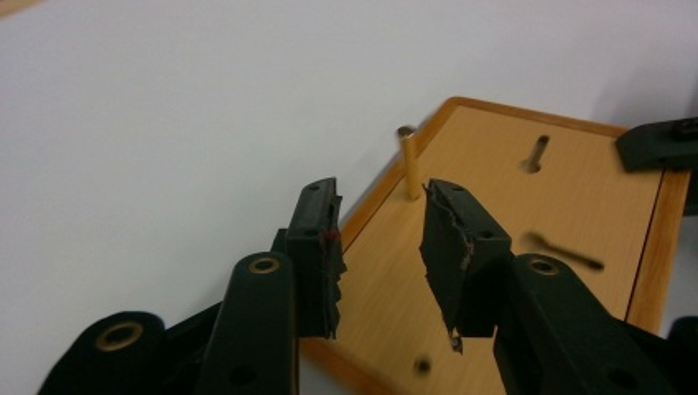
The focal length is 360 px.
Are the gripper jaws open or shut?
open
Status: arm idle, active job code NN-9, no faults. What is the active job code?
NN-9
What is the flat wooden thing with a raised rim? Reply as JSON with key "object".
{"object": "framed wooden board"}
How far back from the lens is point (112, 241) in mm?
about 176 mm
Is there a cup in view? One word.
No
